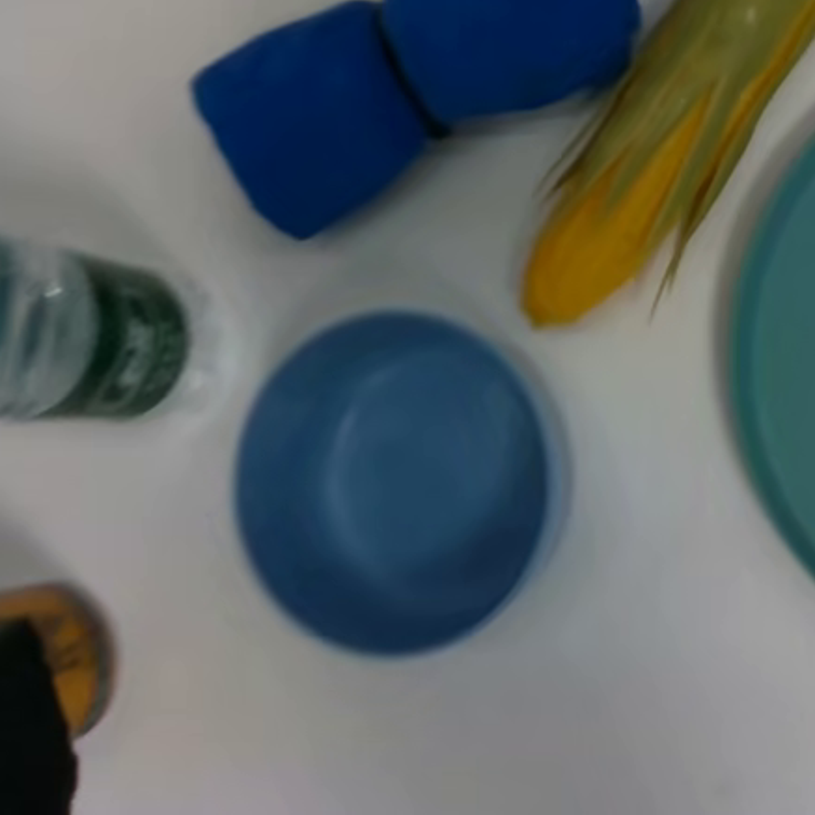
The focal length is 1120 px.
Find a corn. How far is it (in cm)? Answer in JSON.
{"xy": [646, 176], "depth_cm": 34.5}
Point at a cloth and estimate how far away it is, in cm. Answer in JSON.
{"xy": [513, 13], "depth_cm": 34.1}
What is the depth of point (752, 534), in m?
0.364
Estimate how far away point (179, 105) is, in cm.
43.8
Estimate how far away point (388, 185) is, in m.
0.390
